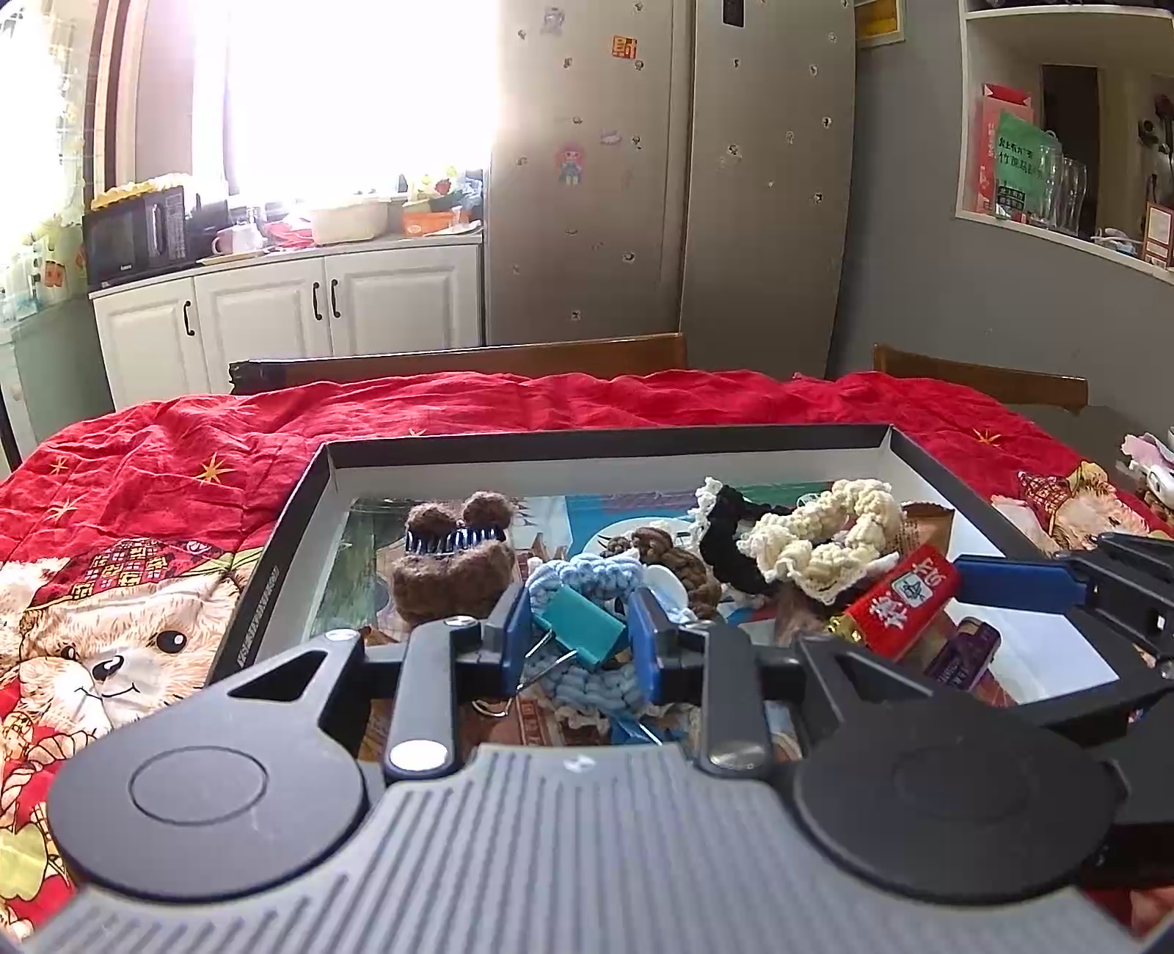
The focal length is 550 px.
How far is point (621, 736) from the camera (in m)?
0.14
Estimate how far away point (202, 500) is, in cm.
25.5
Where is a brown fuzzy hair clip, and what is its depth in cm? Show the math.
Location: (458, 564)
Edge pixels: (392, 566), (512, 550)
Size in the image = √((512 − 392)² + (566 − 550)²) = 121 px
True size ≈ 4.2 cm
Depth = focal length × true size ÷ size in the image = 550 × 4.2 ÷ 121 = 19.1 cm
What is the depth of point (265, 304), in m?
1.36
